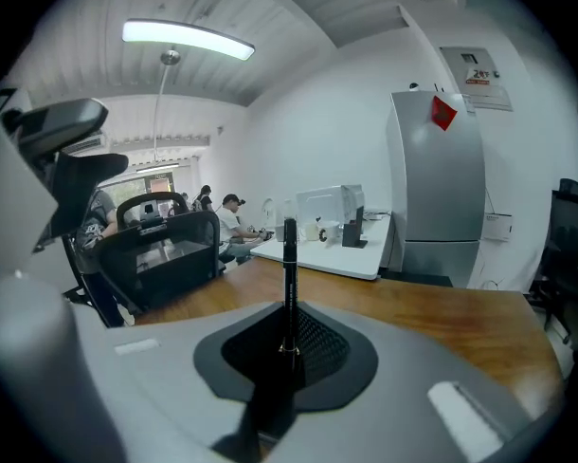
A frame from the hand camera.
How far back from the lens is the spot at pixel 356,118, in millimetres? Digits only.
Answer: 1073
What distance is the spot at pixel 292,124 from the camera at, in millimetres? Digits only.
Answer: 1540
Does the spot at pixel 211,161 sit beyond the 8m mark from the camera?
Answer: no
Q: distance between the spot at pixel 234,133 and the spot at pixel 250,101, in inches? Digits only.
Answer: 26.9
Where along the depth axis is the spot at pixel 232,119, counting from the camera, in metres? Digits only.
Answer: 2.293
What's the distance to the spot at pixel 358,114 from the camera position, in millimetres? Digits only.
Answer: 1047
